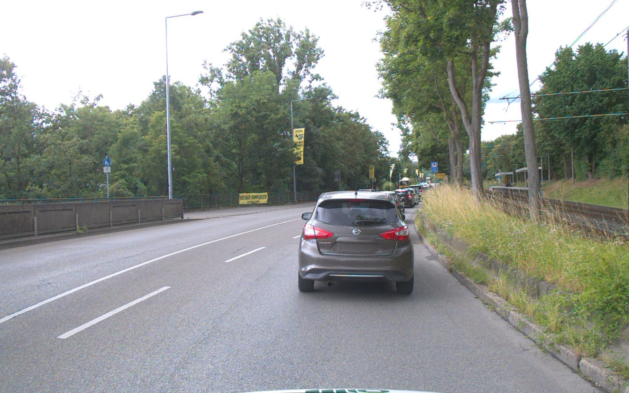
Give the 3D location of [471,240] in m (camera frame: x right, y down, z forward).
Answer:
(3.12, 0.91, 10.82)

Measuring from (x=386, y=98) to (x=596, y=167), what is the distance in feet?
96.4

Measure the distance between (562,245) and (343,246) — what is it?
10.2ft

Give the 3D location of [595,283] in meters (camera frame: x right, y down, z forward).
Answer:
(2.79, 0.87, 5.36)

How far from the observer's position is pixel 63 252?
1316 cm

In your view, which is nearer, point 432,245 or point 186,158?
point 432,245

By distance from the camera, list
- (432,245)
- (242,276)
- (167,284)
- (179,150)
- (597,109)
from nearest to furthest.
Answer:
(167,284)
(242,276)
(432,245)
(179,150)
(597,109)

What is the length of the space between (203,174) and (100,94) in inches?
370

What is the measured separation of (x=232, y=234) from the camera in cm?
1839

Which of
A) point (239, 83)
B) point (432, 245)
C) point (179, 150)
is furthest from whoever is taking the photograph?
point (239, 83)

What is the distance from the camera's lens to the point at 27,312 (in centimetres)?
656

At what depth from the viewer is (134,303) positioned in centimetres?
722

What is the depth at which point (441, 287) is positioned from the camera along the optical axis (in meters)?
8.65

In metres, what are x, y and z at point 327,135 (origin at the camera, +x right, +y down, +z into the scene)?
(0.95, -7.20, 68.76)

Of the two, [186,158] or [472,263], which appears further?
[186,158]

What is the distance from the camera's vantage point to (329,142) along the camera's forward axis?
6751 cm

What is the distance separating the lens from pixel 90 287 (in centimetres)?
840

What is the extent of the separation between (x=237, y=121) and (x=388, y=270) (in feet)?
152

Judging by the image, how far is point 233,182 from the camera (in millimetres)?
52353

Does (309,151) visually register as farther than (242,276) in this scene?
Yes

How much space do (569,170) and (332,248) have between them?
204 feet

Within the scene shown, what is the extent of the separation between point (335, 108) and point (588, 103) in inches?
1355

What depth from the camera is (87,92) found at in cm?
3700
